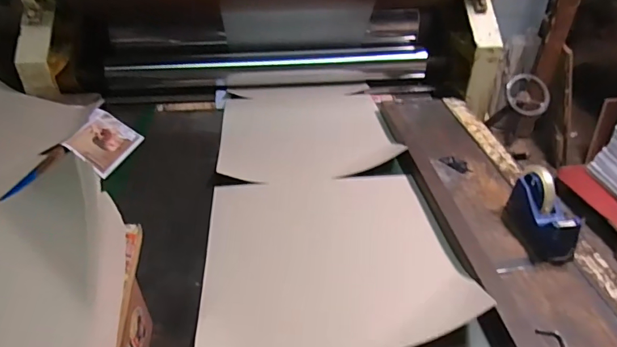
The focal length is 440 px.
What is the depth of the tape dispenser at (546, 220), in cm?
83.5
